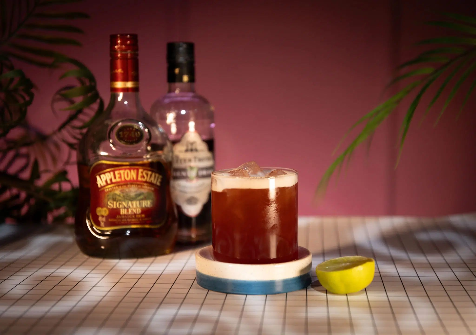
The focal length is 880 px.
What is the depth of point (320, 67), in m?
1.341
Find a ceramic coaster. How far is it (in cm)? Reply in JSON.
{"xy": [253, 275], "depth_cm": 87.2}
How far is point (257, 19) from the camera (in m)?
1.330
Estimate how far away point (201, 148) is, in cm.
107.2
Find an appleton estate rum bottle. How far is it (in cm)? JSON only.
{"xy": [124, 171], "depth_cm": 101.5}
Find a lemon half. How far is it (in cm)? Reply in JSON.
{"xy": [346, 274], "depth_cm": 85.1}
